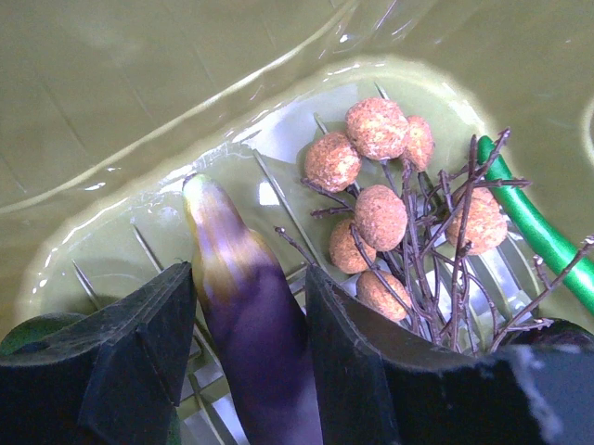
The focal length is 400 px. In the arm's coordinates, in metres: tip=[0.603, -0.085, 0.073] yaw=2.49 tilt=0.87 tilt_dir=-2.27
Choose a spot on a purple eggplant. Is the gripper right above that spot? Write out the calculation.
Purple eggplant: pixel (252, 311)
Where the gripper would land: (248, 271)
Offset right in the picture ~ 0.001 m
Offset up in the picture ~ -0.009 m
Picture right, in the arm's axes = (cos(yaw), sin(yaw)) = (cos(2.49), sin(2.49)) = (-0.795, 0.606)
Picture up, in the arm's axes = (-sin(yaw), cos(yaw)) = (-0.606, -0.795)
Move = offset right * picture right + offset up * picture up = 0.001 * (-0.795, 0.606) + (-0.009) * (-0.606, -0.795) = (0.005, 0.008) m
New position = tip + move = (0.603, -0.085) + (0.005, 0.008) = (0.608, -0.077) m
Distance to move = sqrt(0.005**2 + 0.008**2) = 0.009 m
Lined up (within 0.02 m)? 0.009 < 0.02, so yes
